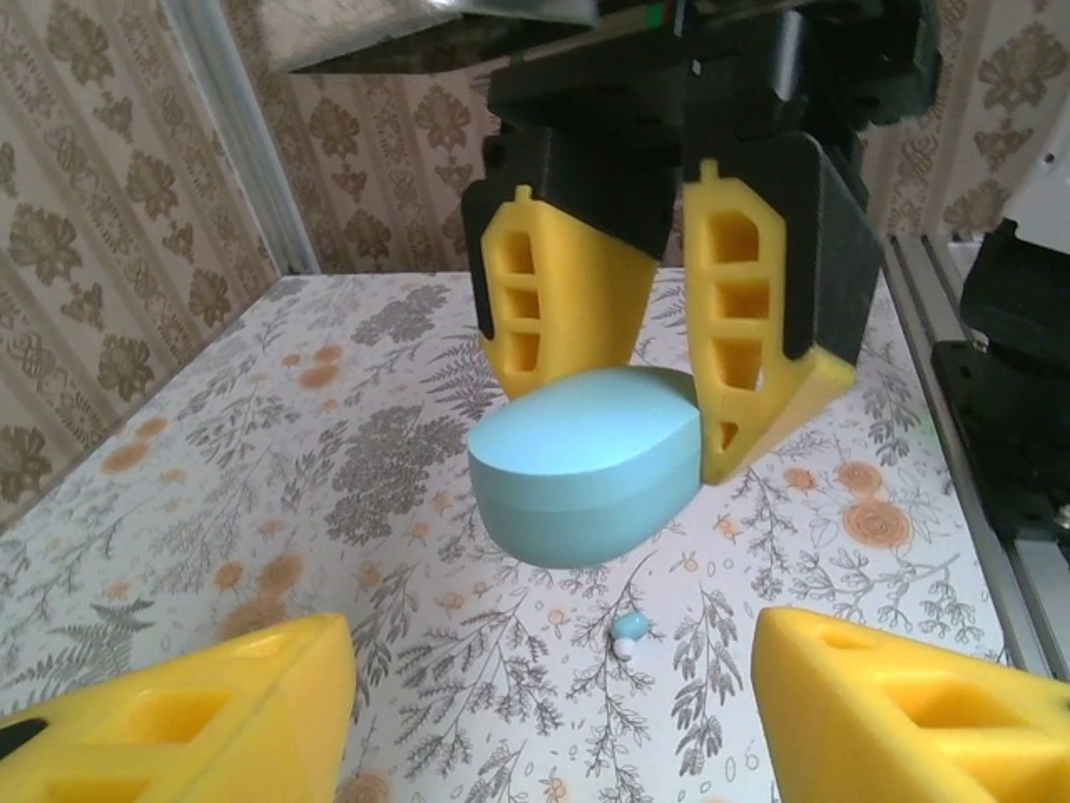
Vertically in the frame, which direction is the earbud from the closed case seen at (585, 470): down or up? down
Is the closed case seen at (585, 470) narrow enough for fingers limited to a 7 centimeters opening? yes
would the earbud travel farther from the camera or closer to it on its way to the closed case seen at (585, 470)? closer
